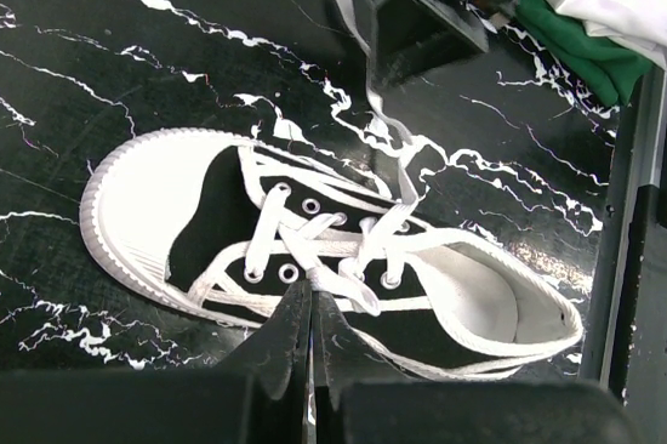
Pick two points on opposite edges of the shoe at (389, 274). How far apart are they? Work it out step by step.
True size ≈ 23.7 cm
Opposite edges: (86, 188), (581, 329)
Size in pixels = √((581 - 86)² + (329 - 188)²) = 515 px
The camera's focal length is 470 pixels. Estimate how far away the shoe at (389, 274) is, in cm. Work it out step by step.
Depth = focal length × true size / size in pixels = 470 × 23.7 / 515 = 21.6 cm
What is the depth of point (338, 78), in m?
0.304
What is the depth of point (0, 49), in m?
0.238
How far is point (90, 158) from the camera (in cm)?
24.4
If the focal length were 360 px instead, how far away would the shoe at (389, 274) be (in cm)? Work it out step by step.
Depth = focal length × true size / size in pixels = 360 × 23.7 / 515 = 16.6 cm
